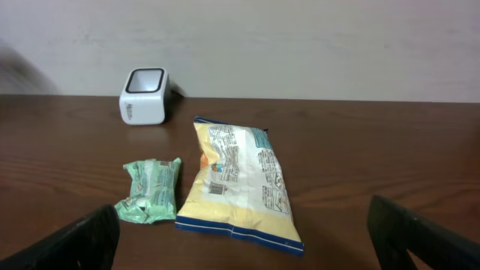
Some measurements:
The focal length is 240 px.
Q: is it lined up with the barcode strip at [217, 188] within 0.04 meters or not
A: No
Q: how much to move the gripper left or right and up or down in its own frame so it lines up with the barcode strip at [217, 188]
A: Left 0.023 meters, down 0.093 meters
